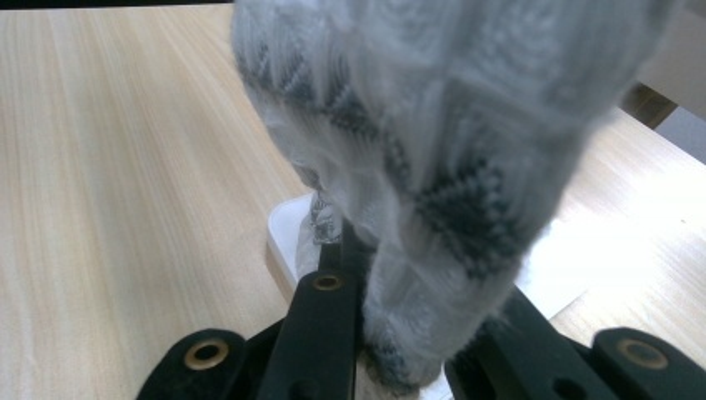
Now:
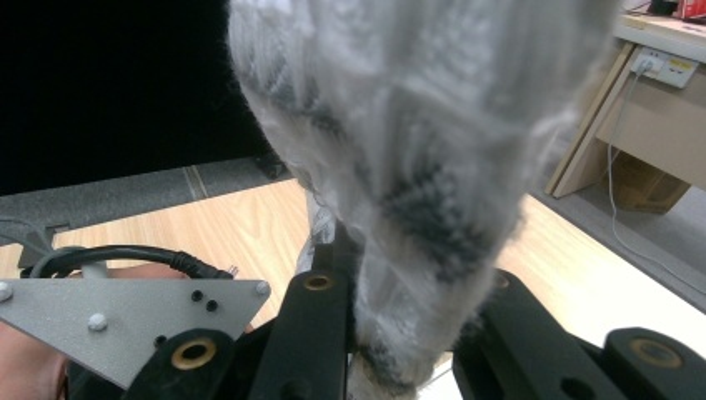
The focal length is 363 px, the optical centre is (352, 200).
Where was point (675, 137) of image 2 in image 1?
[671, 50]
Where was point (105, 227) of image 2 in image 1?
[48, 15]
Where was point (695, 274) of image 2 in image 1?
hidden
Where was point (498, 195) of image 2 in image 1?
on the gripper
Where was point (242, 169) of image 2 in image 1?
hidden
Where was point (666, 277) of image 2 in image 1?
hidden
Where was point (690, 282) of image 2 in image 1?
hidden
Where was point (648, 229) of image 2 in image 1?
hidden
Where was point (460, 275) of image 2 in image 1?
on the gripper
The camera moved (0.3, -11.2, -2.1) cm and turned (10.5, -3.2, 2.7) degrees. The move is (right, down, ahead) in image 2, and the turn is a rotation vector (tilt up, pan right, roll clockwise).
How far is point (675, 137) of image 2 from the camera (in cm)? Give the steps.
Same point in image 1: (671, 50)
Lens distortion: small
Corrected for the turn = (671, 50) rotated by (-10.5, 3.2, -2.7) degrees = (681, 103)
Shift in y = 103 − 137 = -34 px
Pixels from centre = 103 − 200 = -97 px
Depth = (focal length × move down − pixels from centre × move ahead) ÷ shift = (363 × (-11.2) − (-97) × (-2.1)) ÷ (-34) = (-4065.6 − 203.7) ÷ (-34) = -4269.3 ÷ (-34) = 125.6 cm
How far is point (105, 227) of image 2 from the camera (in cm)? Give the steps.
Same point in image 1: (48, 15)
Lens distortion: small
Corrected for the turn = (48, 15) rotated by (-10.5, 3.2, -2.7) degrees = (93, 110)
Shift in y = 110 − 227 = -117 px
Pixels from centre = 110 − 200 = -90 px
Depth = (focal length × move down − pixels from centre × move ahead) ÷ shift = (363 × (-11.2) − (-90) × (-2.1)) ÷ (-117) = (-4065.6 − 189) ÷ (-117) = -4254.6 ÷ (-117) = 36.4 cm
